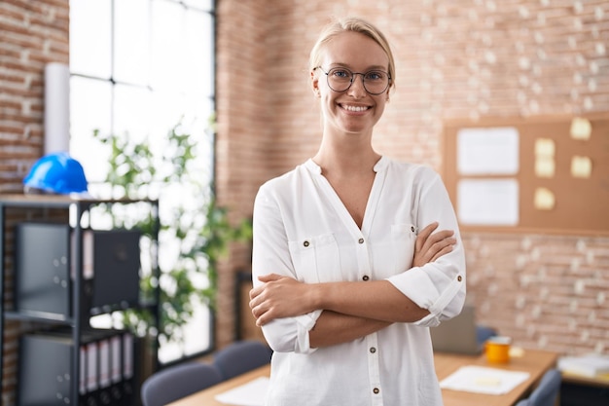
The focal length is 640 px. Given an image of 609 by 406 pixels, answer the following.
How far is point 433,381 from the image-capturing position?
5.05 feet

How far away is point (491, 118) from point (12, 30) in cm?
334

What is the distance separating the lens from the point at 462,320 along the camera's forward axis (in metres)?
3.24

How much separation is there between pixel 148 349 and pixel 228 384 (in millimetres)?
1202

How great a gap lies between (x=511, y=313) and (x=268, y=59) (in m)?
3.02

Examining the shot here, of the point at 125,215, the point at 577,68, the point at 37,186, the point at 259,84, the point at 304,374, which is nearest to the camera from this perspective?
the point at 304,374

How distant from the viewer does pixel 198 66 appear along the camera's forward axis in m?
5.22

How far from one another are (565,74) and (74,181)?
11.4 ft

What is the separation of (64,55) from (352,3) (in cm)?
263

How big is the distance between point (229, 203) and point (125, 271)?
6.66 feet

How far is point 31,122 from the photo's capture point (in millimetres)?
3436

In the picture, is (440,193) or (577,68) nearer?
(440,193)

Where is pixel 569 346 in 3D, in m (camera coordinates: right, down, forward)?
(1.92, 1.03, 4.63)

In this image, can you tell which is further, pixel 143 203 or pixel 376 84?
pixel 143 203

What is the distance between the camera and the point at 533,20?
4723mm

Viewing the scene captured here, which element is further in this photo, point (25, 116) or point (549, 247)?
point (549, 247)

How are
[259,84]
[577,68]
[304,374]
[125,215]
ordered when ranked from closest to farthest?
[304,374], [125,215], [577,68], [259,84]

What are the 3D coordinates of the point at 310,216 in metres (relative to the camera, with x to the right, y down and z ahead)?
(0.02, 0.03, 1.60)

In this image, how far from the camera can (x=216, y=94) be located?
5363 millimetres

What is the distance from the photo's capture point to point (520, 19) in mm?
4766

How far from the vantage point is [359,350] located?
1.53 metres

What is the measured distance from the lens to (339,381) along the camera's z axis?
1.51 metres

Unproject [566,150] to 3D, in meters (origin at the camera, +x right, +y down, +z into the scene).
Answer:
(1.89, -0.38, 4.62)
